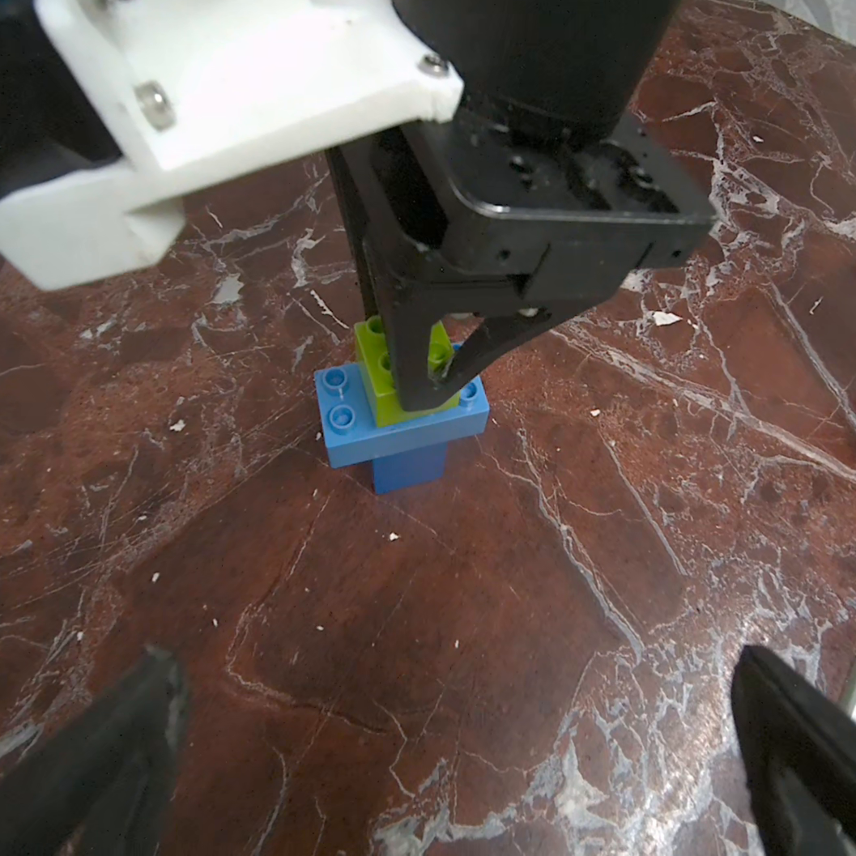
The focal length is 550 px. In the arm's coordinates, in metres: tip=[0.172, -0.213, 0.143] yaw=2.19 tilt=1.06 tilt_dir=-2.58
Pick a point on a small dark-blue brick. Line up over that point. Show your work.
Small dark-blue brick: pixel (408, 468)
Spot straight below the gripper: (424, 719)
Gap right in the picture: about -0.010 m
Gap up in the picture: about 0.089 m
Picture right, in the arm's axes = (cos(yaw), sin(yaw)) = (cos(2.19), sin(2.19)) = (-0.580, 0.814)
Picture up, in the arm's axes = (-sin(yaw), cos(yaw)) = (-0.814, -0.580)
Move = gap right * picture right + gap up * picture up = -0.010 * (-0.580, 0.814) + 0.089 * (-0.814, -0.580) = (-0.067, -0.060) m
Target = tip + move = (0.172, -0.213) + (-0.067, -0.060) = (0.105, -0.273) m
Distance to move = sqrt((-0.067)^2 + (-0.060)^2) = 0.090 m
Lined up to begin with (within 0.02 m)? 0.090 >= 0.02, so no
